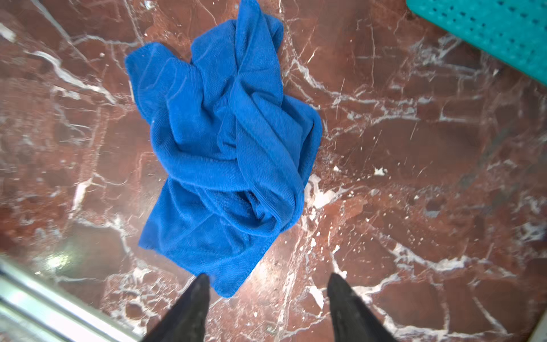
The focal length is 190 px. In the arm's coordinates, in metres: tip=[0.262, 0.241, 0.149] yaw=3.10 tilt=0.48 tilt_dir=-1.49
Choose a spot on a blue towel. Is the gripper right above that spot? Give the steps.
Blue towel: at (236, 136)
Going straight down, the gripper lands at: (270, 227)
Gap right in the image ≈ -0.034 m
Gap up in the image ≈ 0.085 m
Image right, in the arm's axes = (cos(yaw), sin(yaw)) = (cos(3.10), sin(3.10)) = (-0.999, 0.042)
Image up, in the arm's axes = (-sin(yaw), cos(yaw)) = (-0.042, -0.999)
Move = gap right × image right + gap up × image up = -0.034 × (-0.999, 0.042) + 0.085 × (-0.042, -0.999) = (0.030, -0.086) m
Target = tip + move = (0.262, 0.241) + (0.030, -0.086) = (0.292, 0.155) m
Length of the move = √(0.030² + (-0.086)²) = 0.091 m
Lined up (within 0.02 m)? 0.091 ≥ 0.02, so no
